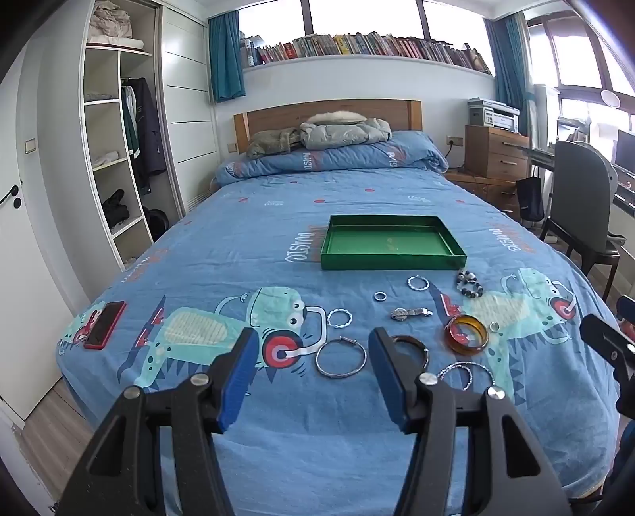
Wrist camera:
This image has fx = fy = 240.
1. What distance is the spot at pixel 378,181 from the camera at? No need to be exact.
About 1.13 m.
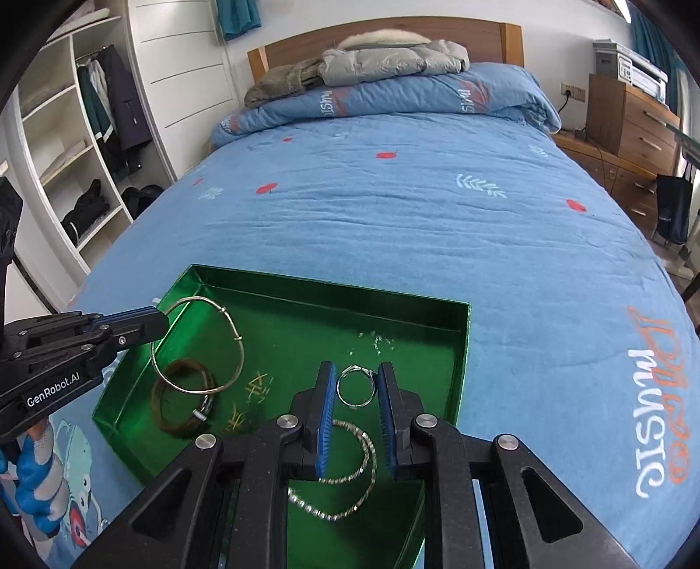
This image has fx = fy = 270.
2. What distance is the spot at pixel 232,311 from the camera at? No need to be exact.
About 0.26 m.
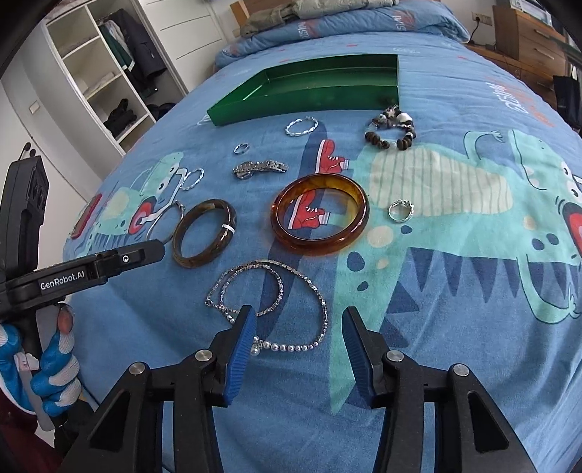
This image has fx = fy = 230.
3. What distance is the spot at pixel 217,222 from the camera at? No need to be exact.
About 0.22 m.
